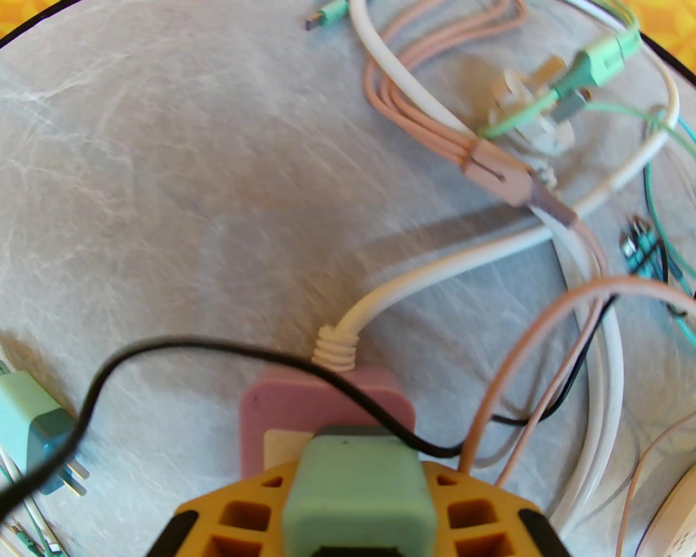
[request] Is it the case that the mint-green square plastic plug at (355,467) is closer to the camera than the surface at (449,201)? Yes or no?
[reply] Yes
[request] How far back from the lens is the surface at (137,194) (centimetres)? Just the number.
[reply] 12.2
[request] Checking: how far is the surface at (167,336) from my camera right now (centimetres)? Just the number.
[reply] 12.2
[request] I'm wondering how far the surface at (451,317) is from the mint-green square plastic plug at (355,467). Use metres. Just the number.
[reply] 0.072
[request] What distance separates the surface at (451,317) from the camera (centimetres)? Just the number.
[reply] 12.6
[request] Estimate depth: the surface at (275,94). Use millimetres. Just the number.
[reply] 125
